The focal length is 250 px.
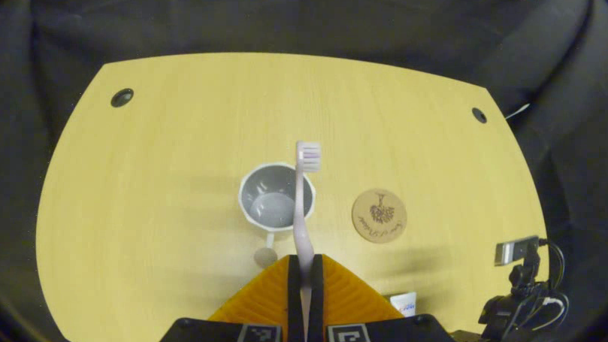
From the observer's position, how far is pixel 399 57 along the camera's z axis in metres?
0.587

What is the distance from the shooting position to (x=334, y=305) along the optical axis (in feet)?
0.308

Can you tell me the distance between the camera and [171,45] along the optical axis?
52.7 cm

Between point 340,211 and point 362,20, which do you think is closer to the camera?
point 340,211

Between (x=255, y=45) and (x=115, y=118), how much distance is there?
16.42 inches

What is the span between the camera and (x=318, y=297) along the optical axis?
0.101 meters

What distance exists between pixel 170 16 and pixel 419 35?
2.246 feet

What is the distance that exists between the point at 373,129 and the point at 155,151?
1.370 ft

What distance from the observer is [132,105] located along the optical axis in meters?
0.415

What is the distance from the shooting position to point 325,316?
86 millimetres

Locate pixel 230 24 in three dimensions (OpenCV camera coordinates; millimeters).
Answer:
(-189, -424, 488)

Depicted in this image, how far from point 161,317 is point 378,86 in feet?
2.198

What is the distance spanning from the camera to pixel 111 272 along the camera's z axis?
0.835 ft

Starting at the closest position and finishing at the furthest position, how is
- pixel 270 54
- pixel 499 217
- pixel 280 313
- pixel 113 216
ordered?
pixel 280 313 < pixel 113 216 < pixel 499 217 < pixel 270 54

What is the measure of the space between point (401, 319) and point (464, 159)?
0.504 metres

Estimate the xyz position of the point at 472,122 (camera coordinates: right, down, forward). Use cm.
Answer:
(45.3, -13.9, 51.8)

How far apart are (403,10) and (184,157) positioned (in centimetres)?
63.3

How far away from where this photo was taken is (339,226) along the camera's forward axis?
1.153ft

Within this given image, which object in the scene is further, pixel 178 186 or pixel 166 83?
pixel 166 83

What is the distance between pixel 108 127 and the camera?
0.382 metres

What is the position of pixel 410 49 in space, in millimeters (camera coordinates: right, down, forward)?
(309, -387, 554)

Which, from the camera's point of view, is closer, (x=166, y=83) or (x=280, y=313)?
(x=280, y=313)

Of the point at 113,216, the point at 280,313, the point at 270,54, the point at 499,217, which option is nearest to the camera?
the point at 280,313
